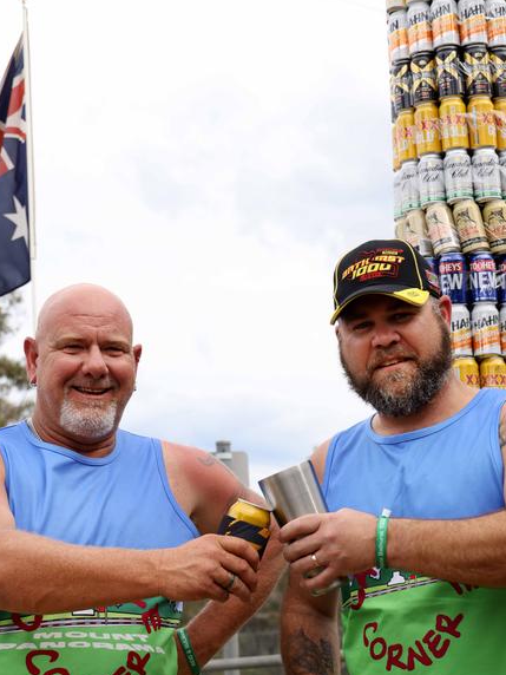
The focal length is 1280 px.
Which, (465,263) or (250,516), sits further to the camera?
(465,263)

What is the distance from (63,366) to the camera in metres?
2.82

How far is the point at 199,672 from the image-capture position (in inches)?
122

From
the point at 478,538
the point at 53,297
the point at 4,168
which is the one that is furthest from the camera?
the point at 4,168

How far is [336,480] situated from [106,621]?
571 mm

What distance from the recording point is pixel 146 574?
97.0 inches

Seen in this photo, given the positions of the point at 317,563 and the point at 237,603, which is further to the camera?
the point at 237,603

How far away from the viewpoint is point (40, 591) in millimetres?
2440

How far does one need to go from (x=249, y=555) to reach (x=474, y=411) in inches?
23.0

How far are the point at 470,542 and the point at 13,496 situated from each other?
0.97 metres

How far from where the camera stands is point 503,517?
2.40 metres

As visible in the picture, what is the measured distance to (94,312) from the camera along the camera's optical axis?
9.43ft

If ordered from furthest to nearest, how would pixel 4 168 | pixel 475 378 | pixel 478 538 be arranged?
pixel 4 168 → pixel 475 378 → pixel 478 538

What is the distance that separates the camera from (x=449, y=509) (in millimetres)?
2563

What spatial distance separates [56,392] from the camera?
9.29 ft

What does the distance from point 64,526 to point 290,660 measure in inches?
26.1

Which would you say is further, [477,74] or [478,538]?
[477,74]

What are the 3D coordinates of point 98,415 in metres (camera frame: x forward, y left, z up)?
(2.82, 0.34, -0.17)

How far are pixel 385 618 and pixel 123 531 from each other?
585 mm

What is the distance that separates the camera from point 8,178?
7.24m

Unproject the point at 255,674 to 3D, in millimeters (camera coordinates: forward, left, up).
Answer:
(26993, -48, -7137)

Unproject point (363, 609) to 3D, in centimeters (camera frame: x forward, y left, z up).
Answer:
(264, -23, -57)

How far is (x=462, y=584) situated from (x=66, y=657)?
82 cm
